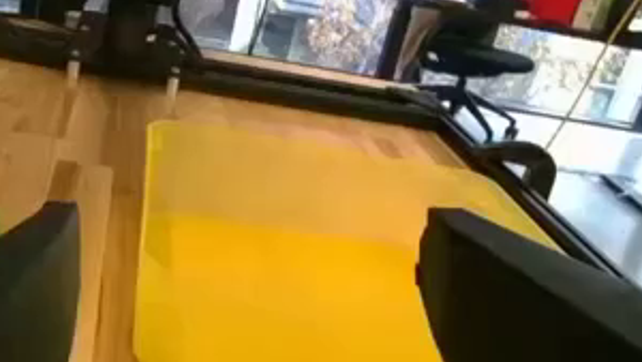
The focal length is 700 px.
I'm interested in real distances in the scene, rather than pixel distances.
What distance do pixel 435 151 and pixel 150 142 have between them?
400 millimetres

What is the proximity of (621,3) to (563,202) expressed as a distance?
106.1cm

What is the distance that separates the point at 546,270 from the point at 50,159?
482mm

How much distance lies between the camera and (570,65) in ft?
13.31

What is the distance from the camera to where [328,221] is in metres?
0.52

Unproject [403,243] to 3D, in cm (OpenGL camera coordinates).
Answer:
(5.8, -4.4, -54.0)

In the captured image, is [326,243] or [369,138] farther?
[369,138]

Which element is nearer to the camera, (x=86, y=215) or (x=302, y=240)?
(x=86, y=215)

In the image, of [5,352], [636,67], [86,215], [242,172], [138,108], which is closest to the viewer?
[5,352]

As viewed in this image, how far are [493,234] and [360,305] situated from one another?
360 mm

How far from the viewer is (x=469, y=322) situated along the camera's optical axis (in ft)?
0.31

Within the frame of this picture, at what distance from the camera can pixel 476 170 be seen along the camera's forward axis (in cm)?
74.0

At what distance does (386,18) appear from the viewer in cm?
383.2

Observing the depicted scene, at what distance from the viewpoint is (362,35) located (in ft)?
12.67

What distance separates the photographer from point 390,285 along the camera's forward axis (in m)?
0.48

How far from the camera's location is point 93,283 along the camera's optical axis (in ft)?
1.28

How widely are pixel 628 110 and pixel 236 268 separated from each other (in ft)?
14.45

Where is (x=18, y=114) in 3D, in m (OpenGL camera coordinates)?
(-0.263, 0.056, -0.568)

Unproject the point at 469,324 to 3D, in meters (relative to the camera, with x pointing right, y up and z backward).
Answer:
(0.018, -0.018, -0.096)

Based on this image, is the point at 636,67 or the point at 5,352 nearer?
the point at 5,352

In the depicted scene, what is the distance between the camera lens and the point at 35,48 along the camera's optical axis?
2.243ft

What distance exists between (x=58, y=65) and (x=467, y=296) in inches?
26.91

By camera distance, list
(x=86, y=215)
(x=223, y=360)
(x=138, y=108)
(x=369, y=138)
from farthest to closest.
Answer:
(x=369, y=138) → (x=138, y=108) → (x=86, y=215) → (x=223, y=360)
